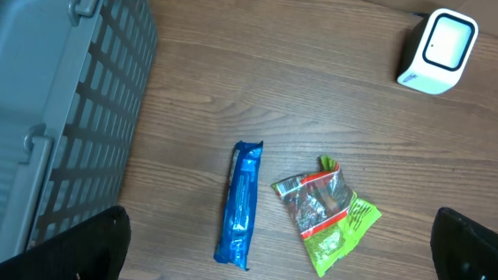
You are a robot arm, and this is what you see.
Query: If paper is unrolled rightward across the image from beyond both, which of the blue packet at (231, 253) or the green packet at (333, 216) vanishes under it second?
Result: the green packet
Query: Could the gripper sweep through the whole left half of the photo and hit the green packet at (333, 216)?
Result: no
